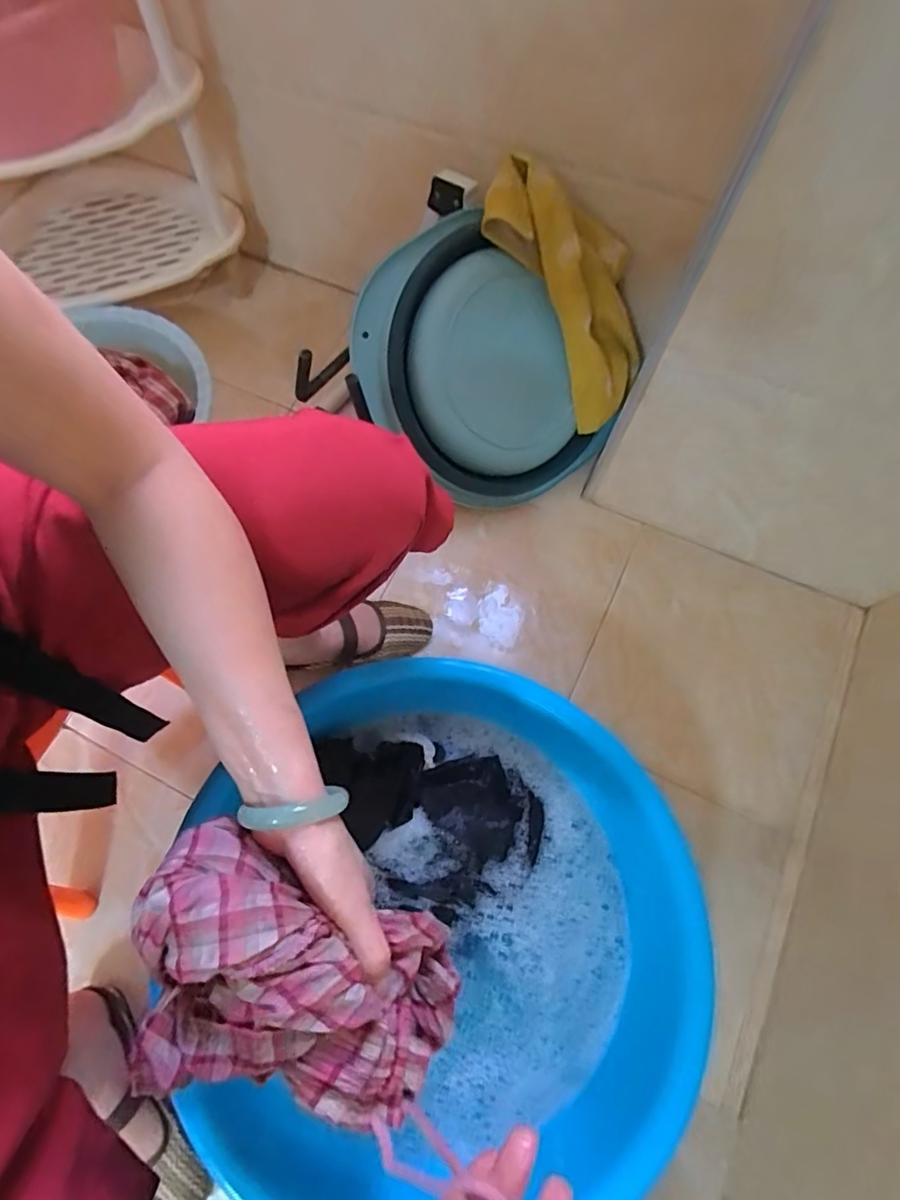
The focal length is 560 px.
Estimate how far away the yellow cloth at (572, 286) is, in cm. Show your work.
Opposite edges: (508, 155), (624, 400)
Actual span ~ 35.6 cm
Span in the image = sqrt((624 - 508)**2 + (400 - 155)**2) = 271 px
Distance from the camera = focal length * actual span / span in the image = 560 * 35.6 / 271 = 73.6 cm
